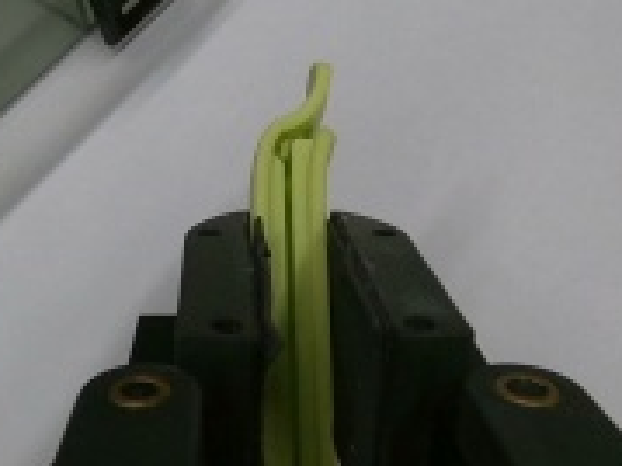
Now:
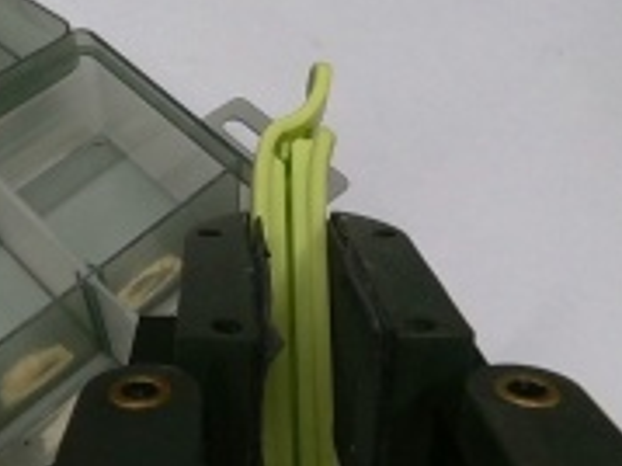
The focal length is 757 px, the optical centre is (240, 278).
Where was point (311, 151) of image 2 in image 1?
moved
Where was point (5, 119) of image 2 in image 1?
out of view
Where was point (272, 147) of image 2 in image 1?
moved
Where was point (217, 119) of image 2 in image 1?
out of view
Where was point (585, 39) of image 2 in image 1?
out of view
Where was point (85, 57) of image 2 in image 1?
out of view
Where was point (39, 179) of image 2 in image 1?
out of view
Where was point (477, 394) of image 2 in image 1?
on the gripper
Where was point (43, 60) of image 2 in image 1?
out of view
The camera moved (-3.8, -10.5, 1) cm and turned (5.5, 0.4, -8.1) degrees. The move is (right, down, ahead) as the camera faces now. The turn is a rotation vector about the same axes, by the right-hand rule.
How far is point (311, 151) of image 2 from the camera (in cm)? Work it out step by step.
Match in image 1: it moved, so can't triangulate
Estimated depth: about 9.7 cm
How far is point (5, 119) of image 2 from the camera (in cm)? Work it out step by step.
Match in image 1: out of view, so can't triangulate
Estimated depth: about 21.2 cm
